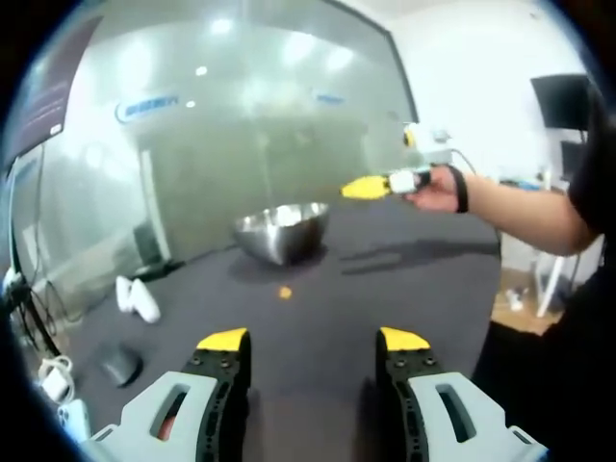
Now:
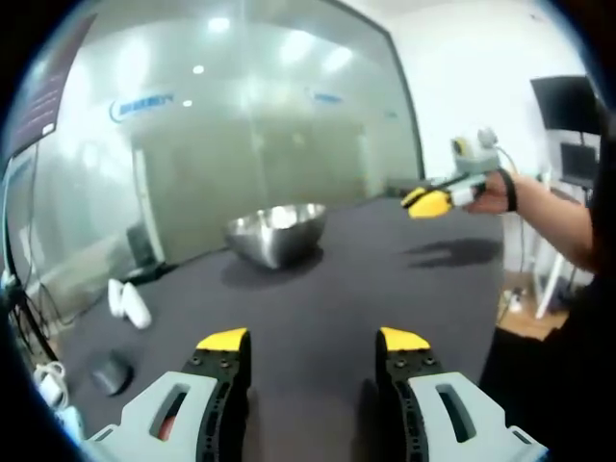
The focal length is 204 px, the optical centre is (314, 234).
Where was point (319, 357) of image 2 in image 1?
[323, 346]
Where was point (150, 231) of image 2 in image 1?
[157, 230]
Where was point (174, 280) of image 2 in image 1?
[181, 278]
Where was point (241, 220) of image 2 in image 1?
[247, 219]
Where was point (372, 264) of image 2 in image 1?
[373, 260]
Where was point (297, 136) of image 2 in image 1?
[301, 136]
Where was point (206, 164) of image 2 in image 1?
[211, 164]
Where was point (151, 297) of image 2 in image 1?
[159, 294]
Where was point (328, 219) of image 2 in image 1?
[331, 217]
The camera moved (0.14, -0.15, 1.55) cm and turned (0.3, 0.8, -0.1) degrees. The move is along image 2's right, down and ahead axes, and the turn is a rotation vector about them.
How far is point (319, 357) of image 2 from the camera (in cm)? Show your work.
In image 1: (323, 346)
Lens distortion: too large to triangulate
Estimated depth ≈ 16.0 cm
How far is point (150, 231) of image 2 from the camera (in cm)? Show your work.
In image 1: (157, 230)
Lens distortion: too large to triangulate
Estimated depth ≈ 50.1 cm
